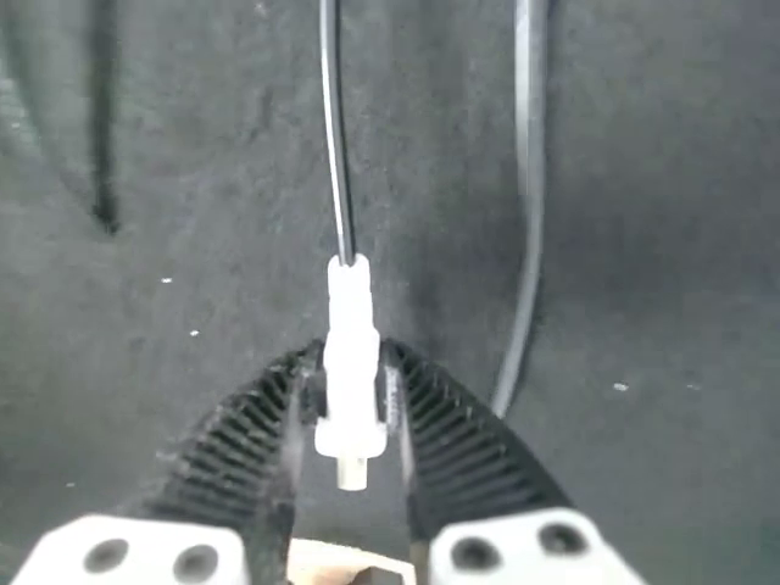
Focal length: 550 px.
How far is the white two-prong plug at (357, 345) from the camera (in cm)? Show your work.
Actual size ≈ 5.3 cm
Edge pixels: (347, 490), (364, 256)
Apparent size = sqrt((364 - 347)^2 + (490 - 256)^2) = 235 px
Depth = focal length * actual size / apparent size = 550 * 5.3 / 235 = 12.4 cm
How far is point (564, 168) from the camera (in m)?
0.123
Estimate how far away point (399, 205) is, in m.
0.131
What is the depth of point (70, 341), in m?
0.158
